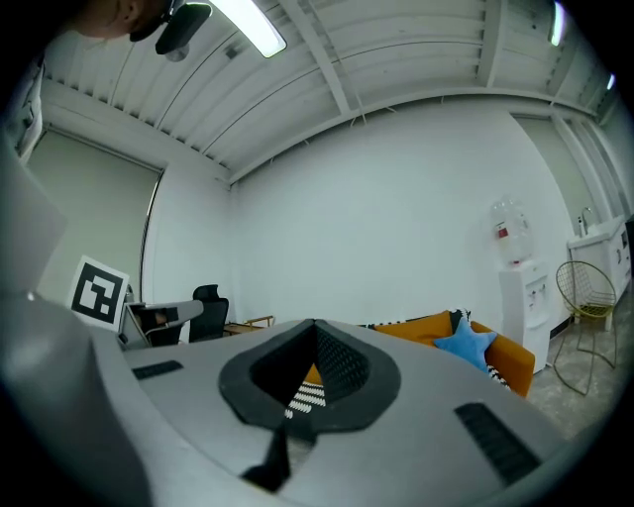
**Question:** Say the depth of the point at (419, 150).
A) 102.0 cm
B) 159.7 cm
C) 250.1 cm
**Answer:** A) 102.0 cm

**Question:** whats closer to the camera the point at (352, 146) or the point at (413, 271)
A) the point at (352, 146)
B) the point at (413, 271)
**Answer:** B) the point at (413, 271)

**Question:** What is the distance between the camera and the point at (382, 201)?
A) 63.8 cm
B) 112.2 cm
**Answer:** B) 112.2 cm

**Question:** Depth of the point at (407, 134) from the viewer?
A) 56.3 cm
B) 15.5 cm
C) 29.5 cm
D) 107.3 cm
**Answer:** D) 107.3 cm

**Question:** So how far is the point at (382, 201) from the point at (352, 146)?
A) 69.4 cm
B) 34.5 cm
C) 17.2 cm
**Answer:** A) 69.4 cm

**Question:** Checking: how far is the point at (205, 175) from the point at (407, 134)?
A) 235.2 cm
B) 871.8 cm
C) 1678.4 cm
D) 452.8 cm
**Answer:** A) 235.2 cm

